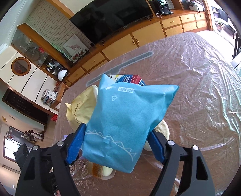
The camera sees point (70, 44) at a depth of 60 inches.
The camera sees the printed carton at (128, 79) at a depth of 7 inches.
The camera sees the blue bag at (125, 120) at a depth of 3 inches.
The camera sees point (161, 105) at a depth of 3 inches.
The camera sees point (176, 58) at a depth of 7 inches.
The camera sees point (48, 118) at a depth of 101 inches.
